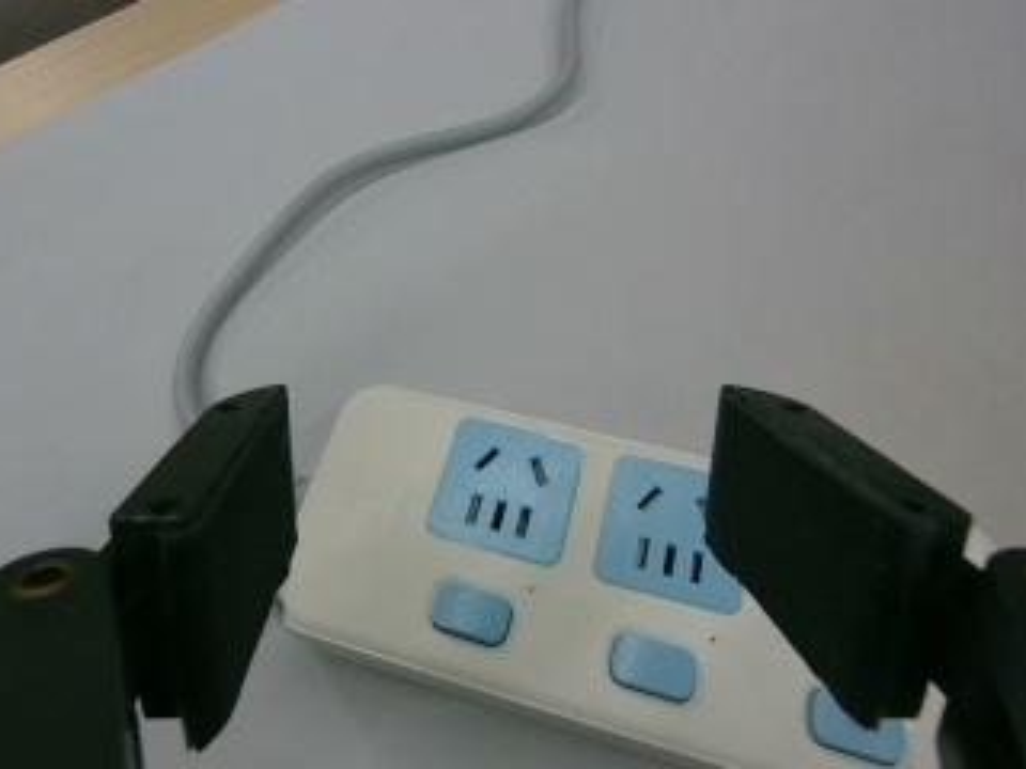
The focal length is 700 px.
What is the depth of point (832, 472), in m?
0.08
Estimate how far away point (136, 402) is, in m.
0.23
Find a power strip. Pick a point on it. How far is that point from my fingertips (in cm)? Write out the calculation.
Where the fingertips would meet: at (505, 431), depth ~ 11.4 cm
Power strip: at (508, 571), depth ~ 16.8 cm
Ahead = object depth - fingertip depth = 16.8 - 11.4 = 5.4 cm
Right of the fingertips ~ 0.5 cm
Down from the fingertips ~ 3.8 cm
Distance = sqrt(ahead**2 + right**2 + down**2) = sqrt(5.4**2 + 0.5**2 + 3.8**2) = 6.6 cm
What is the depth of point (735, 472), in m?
0.10
